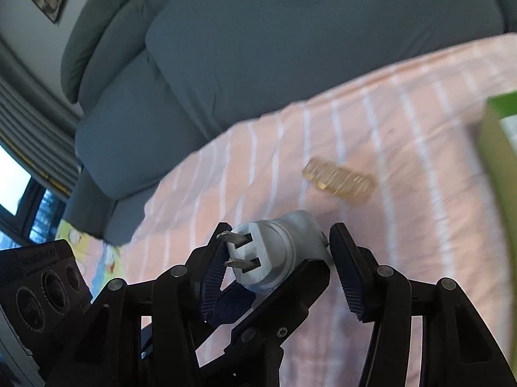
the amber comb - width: 0.03 m
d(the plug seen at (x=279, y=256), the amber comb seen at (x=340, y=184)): 0.14 m
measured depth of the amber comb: 0.23 m
